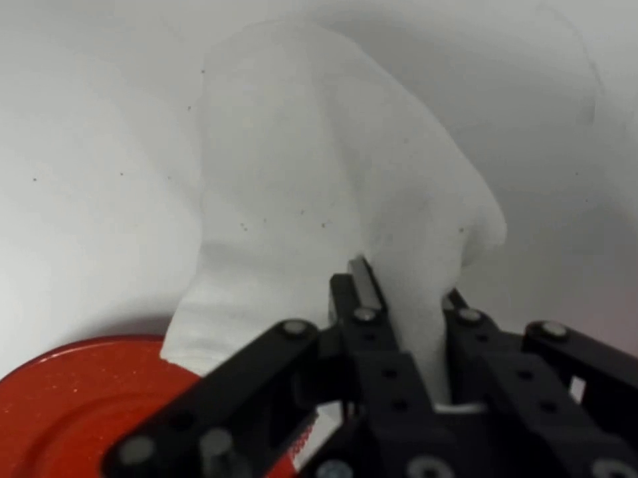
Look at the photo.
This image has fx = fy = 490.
[INFO] the surface at (432, 282) range from camera (inches): 6
[INFO] the surface at (78, 437) depth estimate (inches): 11
[INFO] the surface at (379, 428) depth estimate (inches): 3
[INFO] the surface at (0, 202) distance to camera (inches): 10
[INFO] the surface at (145, 410) → the surface at (533, 409) length (inches): 9
[INFO] the surface at (533, 409) or the surface at (145, 410) nearer camera: surface at (533, 409)
